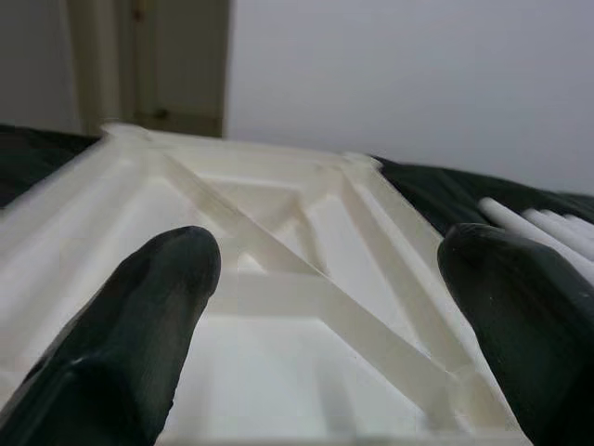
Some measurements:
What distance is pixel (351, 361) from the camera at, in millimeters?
Pixel (351, 361) sits about 216 mm away.
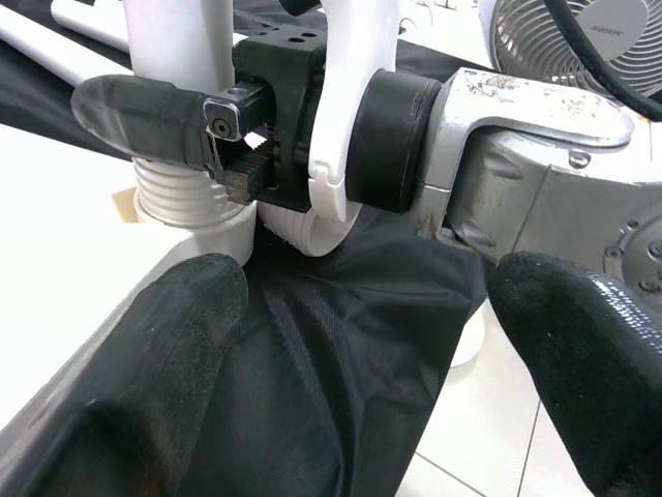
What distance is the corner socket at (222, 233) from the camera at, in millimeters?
The corner socket at (222, 233) sits about 187 mm away.
